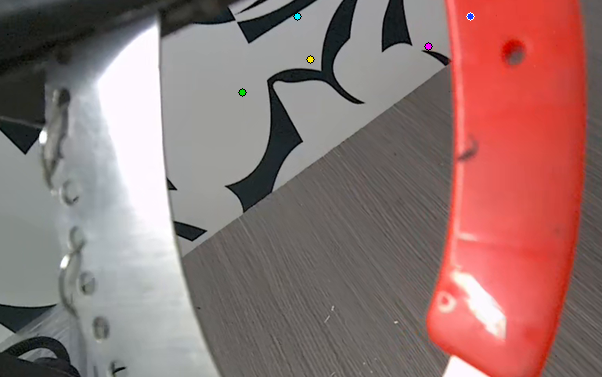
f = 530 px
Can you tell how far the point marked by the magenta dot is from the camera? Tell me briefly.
72.4 centimetres from the camera.
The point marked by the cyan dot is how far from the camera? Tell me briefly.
Close to 65.8 centimetres.
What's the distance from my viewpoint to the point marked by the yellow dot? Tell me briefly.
Approximately 68.2 centimetres.
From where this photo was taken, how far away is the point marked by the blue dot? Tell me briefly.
Depth: 7.7 centimetres.
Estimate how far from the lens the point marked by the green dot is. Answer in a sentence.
The depth is 67.4 centimetres.
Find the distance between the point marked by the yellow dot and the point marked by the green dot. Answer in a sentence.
It's about 9.1 centimetres.
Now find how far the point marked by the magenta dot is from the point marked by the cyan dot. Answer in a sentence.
It comes to 18.7 centimetres.
